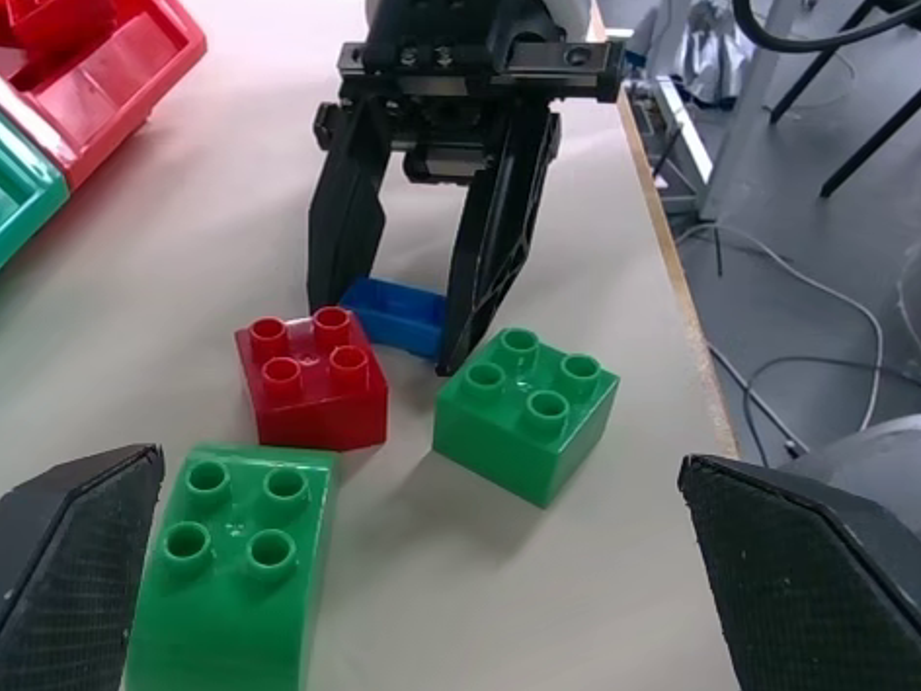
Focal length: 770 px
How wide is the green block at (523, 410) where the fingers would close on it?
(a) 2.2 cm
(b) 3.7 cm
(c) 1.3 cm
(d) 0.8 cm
(b)

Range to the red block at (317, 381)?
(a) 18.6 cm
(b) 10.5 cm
(a)

